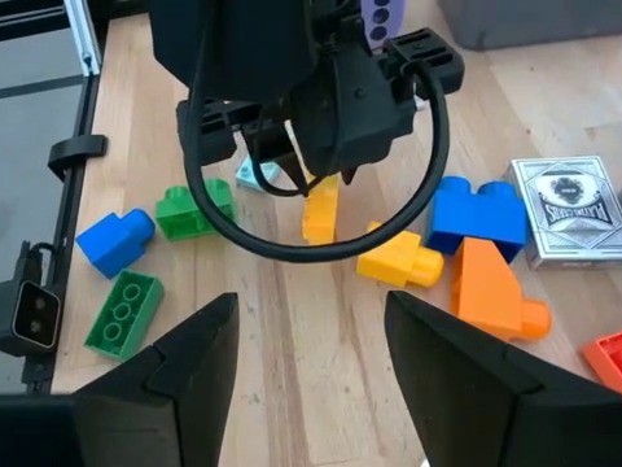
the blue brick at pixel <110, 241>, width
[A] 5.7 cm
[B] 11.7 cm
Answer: A
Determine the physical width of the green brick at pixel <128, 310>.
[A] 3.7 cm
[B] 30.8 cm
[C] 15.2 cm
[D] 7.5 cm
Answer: A
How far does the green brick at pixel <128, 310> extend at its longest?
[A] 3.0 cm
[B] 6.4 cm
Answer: B
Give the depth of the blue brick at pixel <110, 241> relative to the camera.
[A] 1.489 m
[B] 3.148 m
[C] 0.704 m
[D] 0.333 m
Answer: D
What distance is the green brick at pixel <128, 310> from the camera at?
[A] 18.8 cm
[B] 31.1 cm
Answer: B
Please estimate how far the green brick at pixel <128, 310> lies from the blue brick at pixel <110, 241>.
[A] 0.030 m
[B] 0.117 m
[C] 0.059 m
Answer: C
